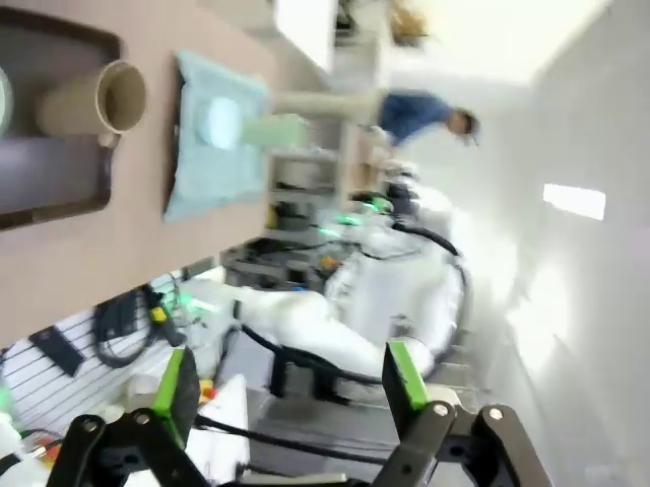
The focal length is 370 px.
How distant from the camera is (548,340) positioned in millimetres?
2449

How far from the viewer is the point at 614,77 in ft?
5.375

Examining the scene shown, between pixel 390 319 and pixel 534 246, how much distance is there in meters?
1.609

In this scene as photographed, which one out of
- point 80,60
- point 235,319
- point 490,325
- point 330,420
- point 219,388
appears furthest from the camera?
point 490,325

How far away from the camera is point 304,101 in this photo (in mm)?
2436

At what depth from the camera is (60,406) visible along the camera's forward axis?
1.910ft

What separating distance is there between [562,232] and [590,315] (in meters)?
0.812

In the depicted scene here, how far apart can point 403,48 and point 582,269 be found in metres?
2.827

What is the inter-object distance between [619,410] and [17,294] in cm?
233.3

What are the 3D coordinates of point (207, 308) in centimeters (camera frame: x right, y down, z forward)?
(-34.0, 17.5, 103.5)

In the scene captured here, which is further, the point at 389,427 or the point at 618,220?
the point at 389,427

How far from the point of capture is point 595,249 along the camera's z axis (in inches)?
76.36

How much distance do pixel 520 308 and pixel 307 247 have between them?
2177 millimetres

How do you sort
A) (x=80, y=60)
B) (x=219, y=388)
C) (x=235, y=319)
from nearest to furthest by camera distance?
1. (x=80, y=60)
2. (x=235, y=319)
3. (x=219, y=388)

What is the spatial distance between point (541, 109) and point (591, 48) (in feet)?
3.539

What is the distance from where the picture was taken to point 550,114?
2771 mm

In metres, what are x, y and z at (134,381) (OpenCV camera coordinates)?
(-0.470, 0.330, 0.792)

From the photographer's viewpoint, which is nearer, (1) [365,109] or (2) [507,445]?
(2) [507,445]

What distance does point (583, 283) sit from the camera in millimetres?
2051

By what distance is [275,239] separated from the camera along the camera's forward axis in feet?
9.469

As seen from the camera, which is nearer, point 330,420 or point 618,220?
point 618,220

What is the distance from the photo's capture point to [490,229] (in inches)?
170.48

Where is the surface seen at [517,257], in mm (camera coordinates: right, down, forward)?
(1998, 83, 3459)
